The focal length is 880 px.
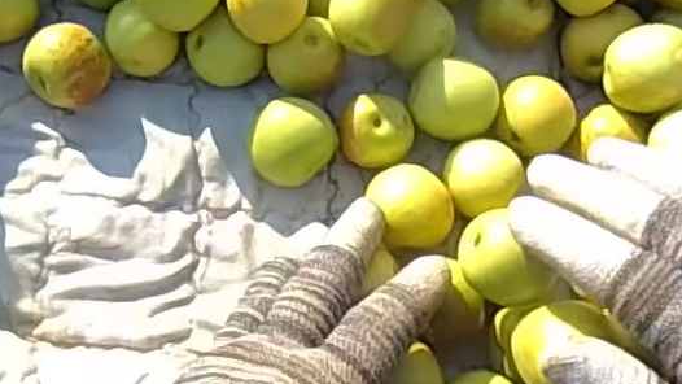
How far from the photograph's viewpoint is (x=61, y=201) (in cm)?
38.6

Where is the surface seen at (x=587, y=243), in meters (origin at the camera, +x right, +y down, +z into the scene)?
(0.085, 0.017, 0.308)

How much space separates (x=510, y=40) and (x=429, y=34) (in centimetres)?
4.0

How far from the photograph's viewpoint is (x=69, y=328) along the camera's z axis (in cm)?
37.2

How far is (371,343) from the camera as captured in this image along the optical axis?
1.021 feet

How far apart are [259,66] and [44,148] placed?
106mm

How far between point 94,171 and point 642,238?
0.763ft

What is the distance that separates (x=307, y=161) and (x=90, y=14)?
0.13 metres

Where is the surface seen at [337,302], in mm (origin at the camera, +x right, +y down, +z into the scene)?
(-1, 41, 327)

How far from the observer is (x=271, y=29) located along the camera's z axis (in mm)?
376

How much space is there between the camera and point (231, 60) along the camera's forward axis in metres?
0.39

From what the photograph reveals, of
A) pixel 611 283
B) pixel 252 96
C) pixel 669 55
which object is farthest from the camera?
pixel 252 96

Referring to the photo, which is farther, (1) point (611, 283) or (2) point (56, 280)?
(2) point (56, 280)

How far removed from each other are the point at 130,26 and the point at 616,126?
222 mm

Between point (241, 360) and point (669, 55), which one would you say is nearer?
point (241, 360)

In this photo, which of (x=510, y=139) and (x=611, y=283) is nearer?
(x=611, y=283)

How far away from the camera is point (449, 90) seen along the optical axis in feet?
1.25

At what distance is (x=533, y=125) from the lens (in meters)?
0.39

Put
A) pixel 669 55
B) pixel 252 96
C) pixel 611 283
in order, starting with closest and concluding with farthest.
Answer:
pixel 611 283
pixel 669 55
pixel 252 96

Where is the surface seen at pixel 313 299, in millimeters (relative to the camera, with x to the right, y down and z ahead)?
(-10, 39, 325)

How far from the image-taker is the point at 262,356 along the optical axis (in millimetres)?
305

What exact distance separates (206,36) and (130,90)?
47mm

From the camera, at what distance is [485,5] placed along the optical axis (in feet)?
1.34
